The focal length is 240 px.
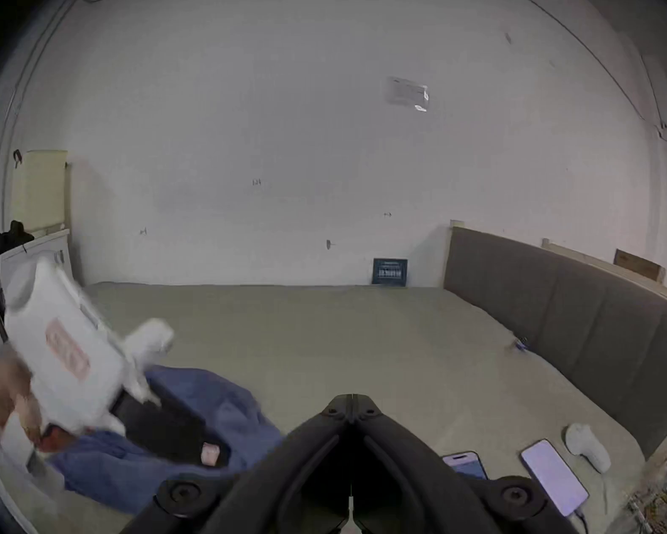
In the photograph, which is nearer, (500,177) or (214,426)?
(214,426)

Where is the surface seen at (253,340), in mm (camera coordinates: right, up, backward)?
(-217, -194, -607)

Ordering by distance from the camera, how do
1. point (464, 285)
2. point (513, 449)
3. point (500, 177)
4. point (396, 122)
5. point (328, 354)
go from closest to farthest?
1. point (513, 449)
2. point (328, 354)
3. point (464, 285)
4. point (396, 122)
5. point (500, 177)

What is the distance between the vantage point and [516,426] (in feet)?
0.947

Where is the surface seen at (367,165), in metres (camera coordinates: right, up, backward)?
(0.148, 0.473, -1.047)

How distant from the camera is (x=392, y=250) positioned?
115.3cm

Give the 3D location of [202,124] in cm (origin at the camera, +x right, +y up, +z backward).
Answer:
(-63.3, 68.7, -92.4)

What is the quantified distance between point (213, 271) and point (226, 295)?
0.756 ft

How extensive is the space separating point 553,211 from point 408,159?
45.53 inches

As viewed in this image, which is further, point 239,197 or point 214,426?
point 239,197

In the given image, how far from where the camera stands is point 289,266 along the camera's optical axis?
1.126 metres

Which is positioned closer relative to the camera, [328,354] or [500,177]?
[328,354]

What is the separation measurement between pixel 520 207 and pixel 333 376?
144.8cm

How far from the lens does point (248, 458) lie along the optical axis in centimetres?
26.5

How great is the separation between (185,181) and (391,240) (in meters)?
1.039

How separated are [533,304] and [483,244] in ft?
1.149

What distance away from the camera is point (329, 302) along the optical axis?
888 mm

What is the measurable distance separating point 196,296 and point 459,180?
135.9 centimetres

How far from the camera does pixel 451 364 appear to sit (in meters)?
0.492

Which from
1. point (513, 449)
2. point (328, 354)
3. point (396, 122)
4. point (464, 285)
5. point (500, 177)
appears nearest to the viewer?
point (513, 449)

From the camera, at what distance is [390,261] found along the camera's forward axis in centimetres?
116.5

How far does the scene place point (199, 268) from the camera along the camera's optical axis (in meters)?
1.082

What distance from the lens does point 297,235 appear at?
1.097 meters
